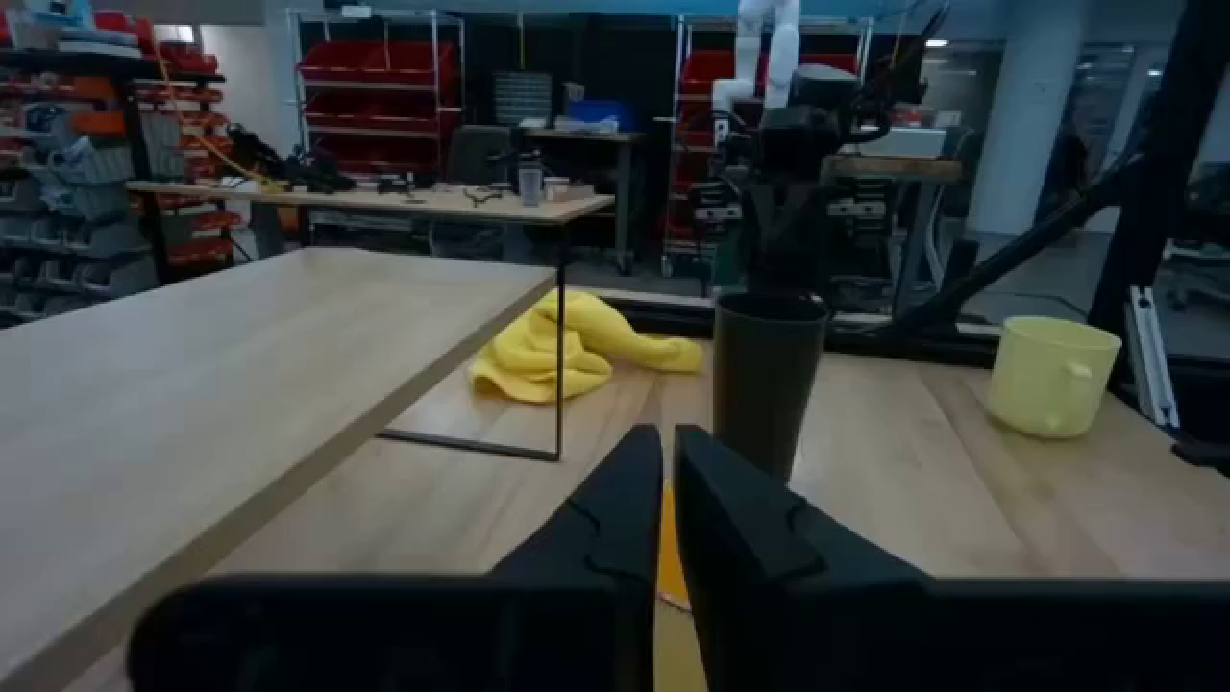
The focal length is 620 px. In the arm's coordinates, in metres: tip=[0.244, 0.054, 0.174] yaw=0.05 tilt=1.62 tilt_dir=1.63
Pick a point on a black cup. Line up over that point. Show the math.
Black cup: pixel (771, 325)
Spot straight below the gripper: below the image
Gap right in the image ~ 0.086 m
Gap up in the image ~ 0.284 m
Image right, in the arm's axes = (cos(yaw), sin(yaw)) = (cos(0.05), sin(0.05)) = (0.999, 0.050)
Image up, in the arm's axes = (-sin(yaw), cos(yaw)) = (-0.050, 0.999)
Move = gap right * image right + gap up * image up = 0.086 * (0.999, 0.050) + 0.284 * (-0.050, 0.999) = (0.072, 0.288) m
Goal = tip + move = (0.244, 0.054) + (0.072, 0.288) = (0.316, 0.342) m
Distance to move = sqrt(0.072**2 + 0.288**2) = 0.297 m
Lined up already (within 0.02 m)? 0.297 >= 0.02, so no
